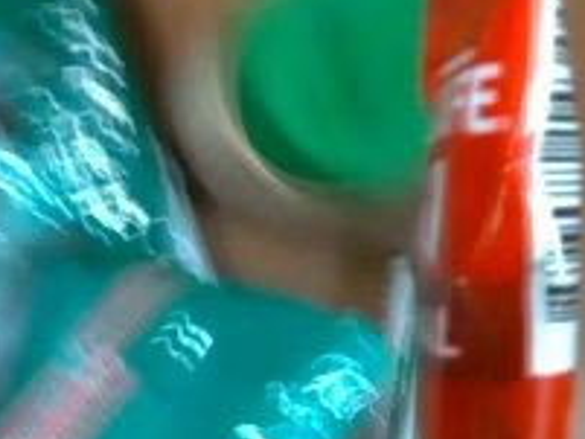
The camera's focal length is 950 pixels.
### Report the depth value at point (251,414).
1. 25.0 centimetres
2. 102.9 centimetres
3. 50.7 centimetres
1. 25.0 centimetres

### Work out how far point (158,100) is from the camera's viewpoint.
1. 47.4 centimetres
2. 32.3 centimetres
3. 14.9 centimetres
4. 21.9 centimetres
2. 32.3 centimetres

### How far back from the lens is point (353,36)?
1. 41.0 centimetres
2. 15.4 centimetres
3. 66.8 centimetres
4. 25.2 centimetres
4. 25.2 centimetres

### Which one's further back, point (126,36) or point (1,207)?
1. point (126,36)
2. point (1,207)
1. point (126,36)

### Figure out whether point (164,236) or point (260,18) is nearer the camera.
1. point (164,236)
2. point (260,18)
2. point (260,18)

